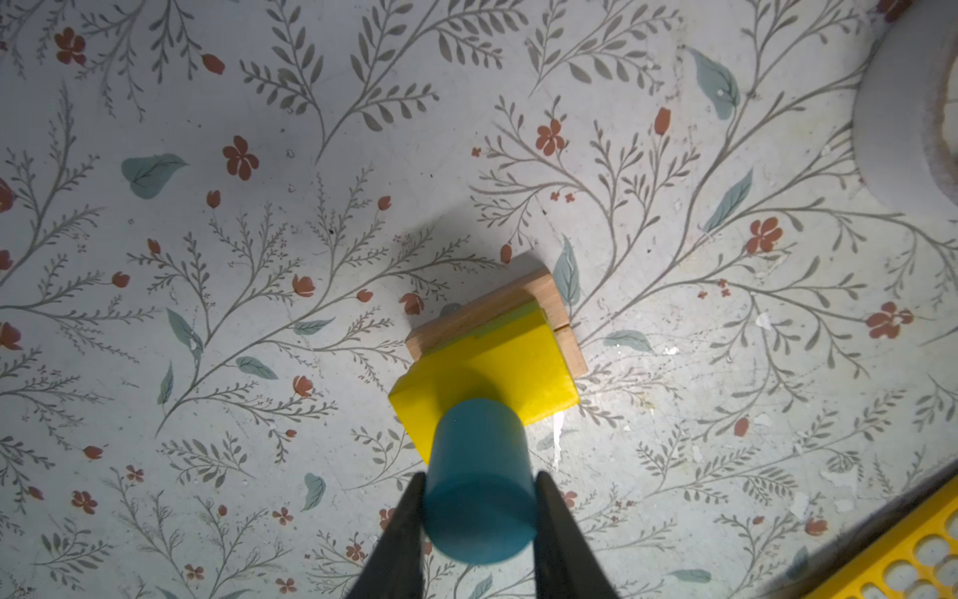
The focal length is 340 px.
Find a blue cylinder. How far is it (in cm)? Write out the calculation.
Location: (480, 491)
Edges: (426, 481), (533, 481)
Size in the image = 533 - 426 = 107 px
Real size: about 2.6 cm
Depth = focal length * real size / size in the image = 340 * 2.6 / 107 = 8.3 cm
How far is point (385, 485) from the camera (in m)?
0.200
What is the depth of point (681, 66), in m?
0.139
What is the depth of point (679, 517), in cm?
19.6
